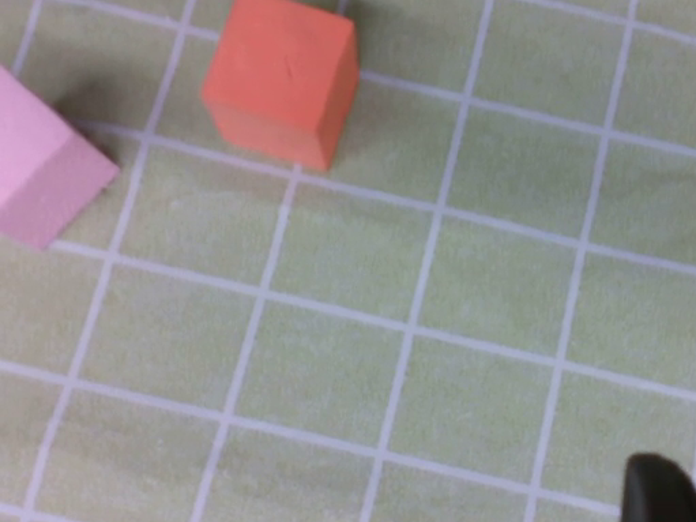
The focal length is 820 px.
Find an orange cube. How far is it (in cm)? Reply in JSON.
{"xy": [282, 77], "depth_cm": 23.6}
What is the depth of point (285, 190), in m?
0.266
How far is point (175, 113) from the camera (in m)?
0.269
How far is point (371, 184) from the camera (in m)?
0.268
